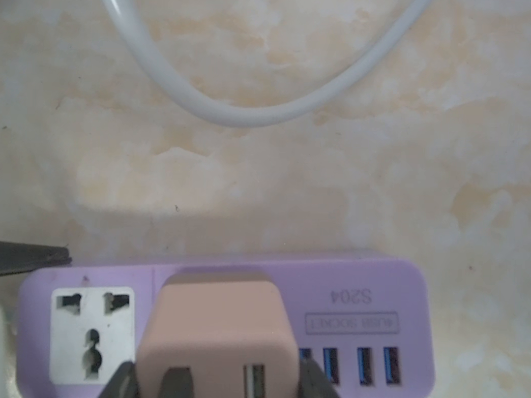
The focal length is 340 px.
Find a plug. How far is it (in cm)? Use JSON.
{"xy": [217, 330], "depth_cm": 8.4}
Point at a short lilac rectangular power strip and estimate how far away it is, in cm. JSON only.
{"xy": [356, 302], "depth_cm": 12.1}
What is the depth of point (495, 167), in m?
0.157
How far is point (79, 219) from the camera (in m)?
0.166
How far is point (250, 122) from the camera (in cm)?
14.7
